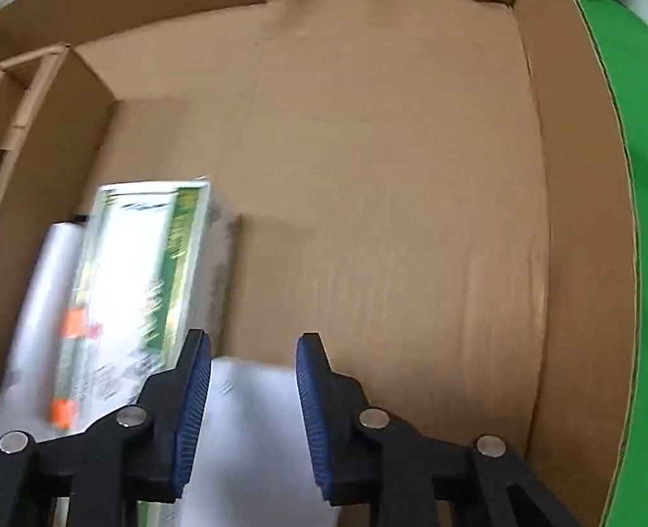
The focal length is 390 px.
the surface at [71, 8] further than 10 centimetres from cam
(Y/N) Y
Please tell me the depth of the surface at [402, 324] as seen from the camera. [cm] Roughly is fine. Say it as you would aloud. nineteen centimetres
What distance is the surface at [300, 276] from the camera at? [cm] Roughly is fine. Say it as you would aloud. twenty centimetres
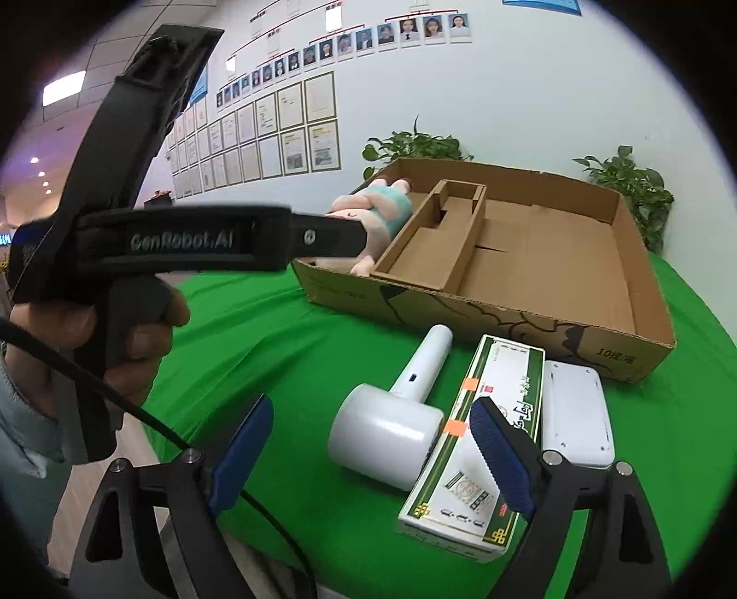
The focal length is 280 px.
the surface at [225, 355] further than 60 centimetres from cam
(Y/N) N
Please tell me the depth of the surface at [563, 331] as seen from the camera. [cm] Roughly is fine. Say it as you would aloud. twenty-two centimetres
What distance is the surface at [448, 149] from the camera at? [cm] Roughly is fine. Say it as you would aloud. one hundred eight centimetres
